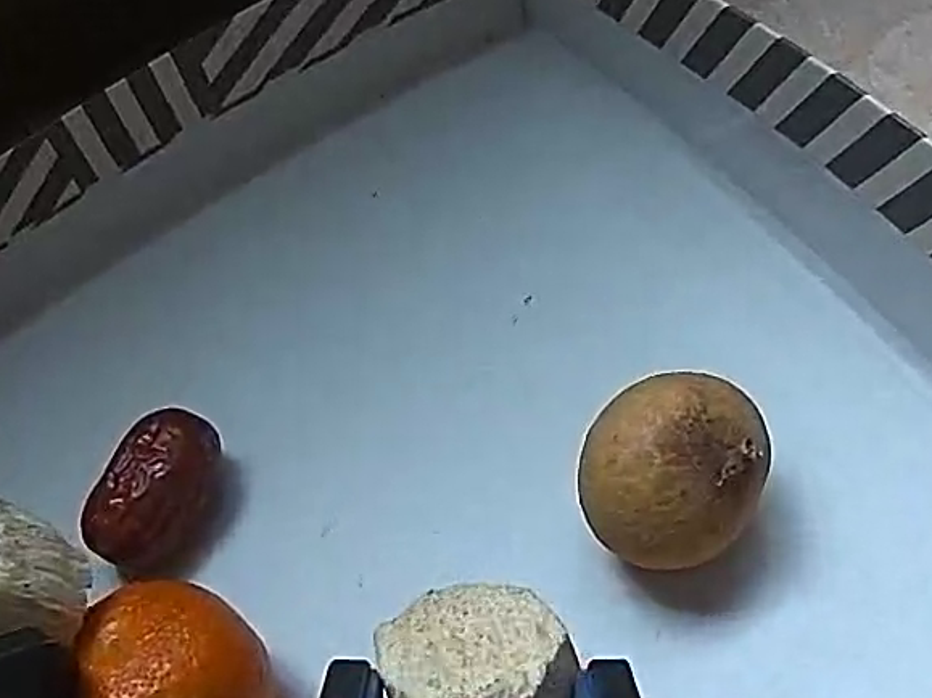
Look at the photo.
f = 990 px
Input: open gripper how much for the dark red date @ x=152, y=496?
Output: 0.8 inches
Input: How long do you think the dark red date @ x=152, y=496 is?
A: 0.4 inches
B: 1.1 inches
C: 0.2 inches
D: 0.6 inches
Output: B: 1.1 inches
